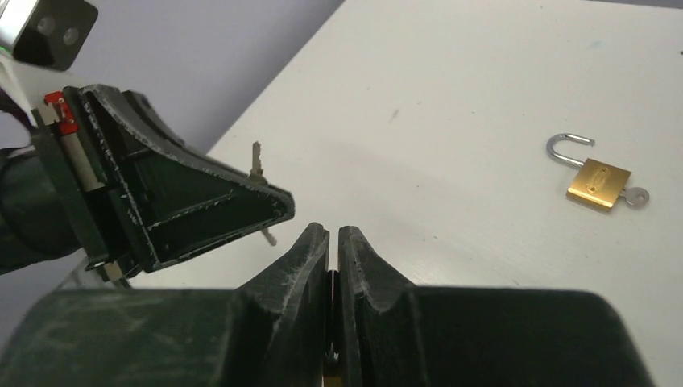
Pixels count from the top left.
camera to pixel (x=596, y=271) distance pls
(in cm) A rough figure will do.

31 centimeters

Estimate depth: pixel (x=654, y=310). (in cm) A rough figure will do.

29 centimeters

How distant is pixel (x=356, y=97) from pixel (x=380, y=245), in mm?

247 millimeters

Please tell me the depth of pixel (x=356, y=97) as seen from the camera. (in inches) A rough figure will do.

21 inches

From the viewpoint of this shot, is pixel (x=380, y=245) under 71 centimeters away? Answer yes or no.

yes

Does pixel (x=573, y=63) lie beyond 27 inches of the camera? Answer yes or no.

no

